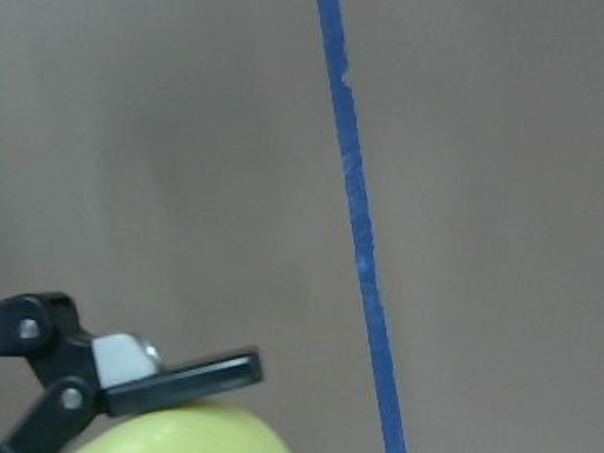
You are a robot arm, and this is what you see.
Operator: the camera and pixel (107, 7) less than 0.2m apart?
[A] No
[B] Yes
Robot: [A] No
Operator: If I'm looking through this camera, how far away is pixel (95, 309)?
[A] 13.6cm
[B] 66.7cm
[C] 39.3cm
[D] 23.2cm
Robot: [C] 39.3cm
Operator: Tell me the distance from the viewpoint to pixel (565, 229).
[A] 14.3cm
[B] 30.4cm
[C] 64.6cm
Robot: [B] 30.4cm
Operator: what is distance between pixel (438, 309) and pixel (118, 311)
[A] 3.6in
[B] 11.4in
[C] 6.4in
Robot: [C] 6.4in
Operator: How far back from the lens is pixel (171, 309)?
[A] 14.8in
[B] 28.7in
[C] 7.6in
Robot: [A] 14.8in
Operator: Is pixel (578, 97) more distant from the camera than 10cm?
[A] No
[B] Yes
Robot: [B] Yes
